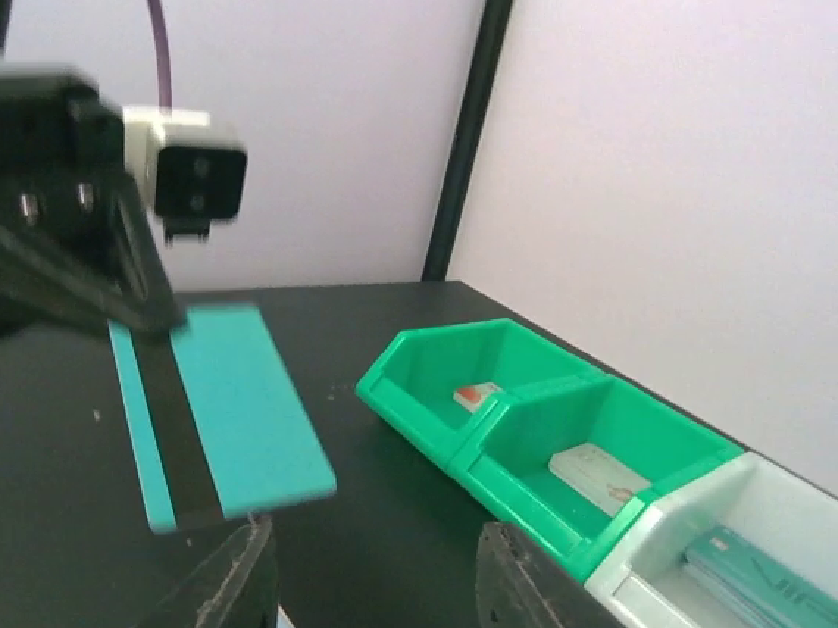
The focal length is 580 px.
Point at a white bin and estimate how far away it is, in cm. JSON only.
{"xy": [751, 496], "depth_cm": 40.9}
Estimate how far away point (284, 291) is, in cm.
76.0
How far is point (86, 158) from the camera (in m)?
0.22
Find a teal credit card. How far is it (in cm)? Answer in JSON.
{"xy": [225, 441], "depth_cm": 16.9}
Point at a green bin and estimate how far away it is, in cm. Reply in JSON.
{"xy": [581, 537], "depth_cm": 35.0}
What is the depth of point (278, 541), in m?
0.37
